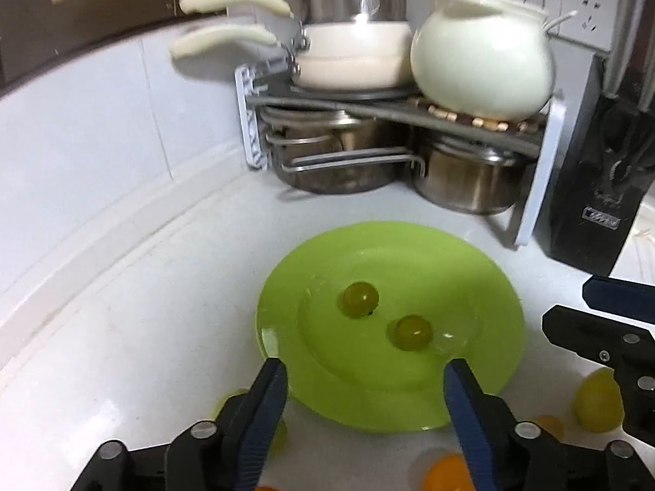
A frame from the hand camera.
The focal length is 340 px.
Please work out how wide the green fruit at (361, 296) is. Answer in centimetres. Roughly 3.0cm
quick check: the green plate or the black knife block at (590, 221) closer to cam? The green plate
